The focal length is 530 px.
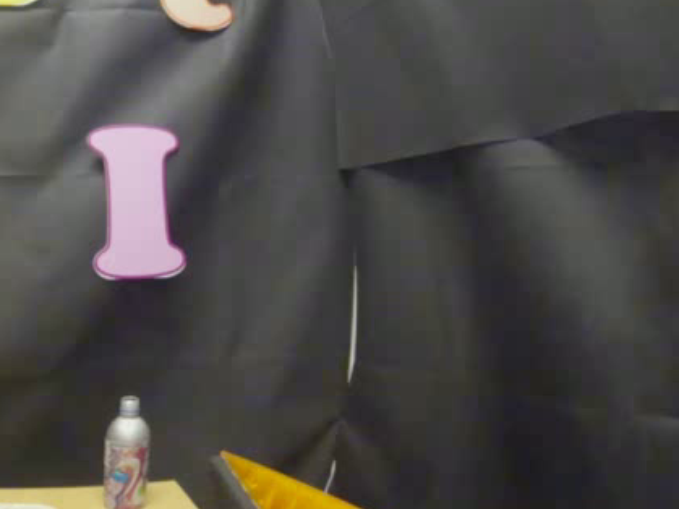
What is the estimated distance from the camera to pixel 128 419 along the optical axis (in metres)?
0.632

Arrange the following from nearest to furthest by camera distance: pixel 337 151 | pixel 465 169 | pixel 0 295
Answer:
pixel 0 295 < pixel 465 169 < pixel 337 151

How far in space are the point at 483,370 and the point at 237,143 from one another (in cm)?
64.8

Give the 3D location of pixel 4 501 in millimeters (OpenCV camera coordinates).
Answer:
(-435, 420, 561)

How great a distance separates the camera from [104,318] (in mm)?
800

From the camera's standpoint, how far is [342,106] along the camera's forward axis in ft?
3.604

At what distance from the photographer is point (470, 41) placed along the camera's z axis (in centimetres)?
85.0

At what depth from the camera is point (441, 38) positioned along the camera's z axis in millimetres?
894

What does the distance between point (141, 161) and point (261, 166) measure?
24.2cm

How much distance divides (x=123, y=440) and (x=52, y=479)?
271 millimetres

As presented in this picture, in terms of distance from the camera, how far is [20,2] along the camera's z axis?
74.1 centimetres

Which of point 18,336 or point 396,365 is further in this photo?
point 396,365

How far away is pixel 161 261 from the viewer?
0.864 m

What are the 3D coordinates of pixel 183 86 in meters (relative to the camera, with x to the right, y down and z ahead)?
(-0.270, -0.361, 0.916)

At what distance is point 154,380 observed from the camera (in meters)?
0.848

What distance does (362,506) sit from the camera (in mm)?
963

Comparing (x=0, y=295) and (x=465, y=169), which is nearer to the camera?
(x=0, y=295)

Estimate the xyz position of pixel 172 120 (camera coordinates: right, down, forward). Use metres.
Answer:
(-0.289, -0.278, 0.893)

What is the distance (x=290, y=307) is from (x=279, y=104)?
0.458 meters

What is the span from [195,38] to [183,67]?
8.9cm

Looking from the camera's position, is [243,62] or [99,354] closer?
[99,354]

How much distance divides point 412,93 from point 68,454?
96.3cm

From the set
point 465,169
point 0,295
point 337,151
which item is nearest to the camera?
point 0,295
